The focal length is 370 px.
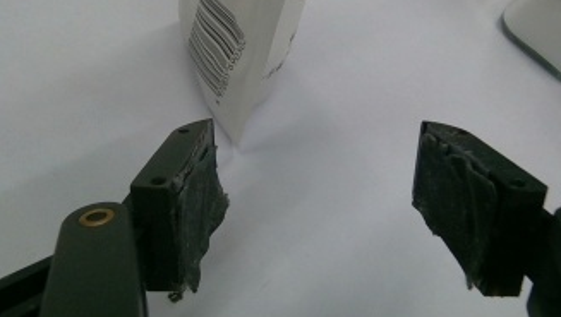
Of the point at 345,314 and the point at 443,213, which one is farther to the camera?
the point at 345,314

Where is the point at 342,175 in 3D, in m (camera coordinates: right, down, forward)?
(0.026, 0.007, 0.156)

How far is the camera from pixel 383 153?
0.168m

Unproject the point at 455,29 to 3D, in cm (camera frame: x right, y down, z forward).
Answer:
(11.1, -8.1, 23.1)

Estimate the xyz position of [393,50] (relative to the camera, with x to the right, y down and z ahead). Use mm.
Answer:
(63, -60, 204)

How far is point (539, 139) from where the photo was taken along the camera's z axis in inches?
8.02

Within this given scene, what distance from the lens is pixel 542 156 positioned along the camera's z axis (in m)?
0.197

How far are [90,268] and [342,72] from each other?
153mm

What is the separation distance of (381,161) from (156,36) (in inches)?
4.49

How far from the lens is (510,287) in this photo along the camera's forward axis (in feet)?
0.247

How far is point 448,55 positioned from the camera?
0.709 feet

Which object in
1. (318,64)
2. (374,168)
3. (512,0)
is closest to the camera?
(374,168)

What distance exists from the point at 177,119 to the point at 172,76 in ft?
0.071

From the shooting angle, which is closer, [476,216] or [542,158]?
[476,216]

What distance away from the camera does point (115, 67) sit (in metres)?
0.149

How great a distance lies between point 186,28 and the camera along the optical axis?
144 mm

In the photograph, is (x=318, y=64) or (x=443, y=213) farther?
(x=318, y=64)

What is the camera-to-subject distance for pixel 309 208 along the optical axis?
144mm

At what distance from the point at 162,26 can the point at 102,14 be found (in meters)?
0.026

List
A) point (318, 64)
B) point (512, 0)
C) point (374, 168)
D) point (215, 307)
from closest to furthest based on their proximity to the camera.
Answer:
point (215, 307), point (374, 168), point (318, 64), point (512, 0)

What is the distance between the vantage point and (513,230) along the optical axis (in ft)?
0.233

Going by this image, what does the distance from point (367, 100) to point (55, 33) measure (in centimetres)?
14.0

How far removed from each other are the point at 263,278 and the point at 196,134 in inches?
2.38
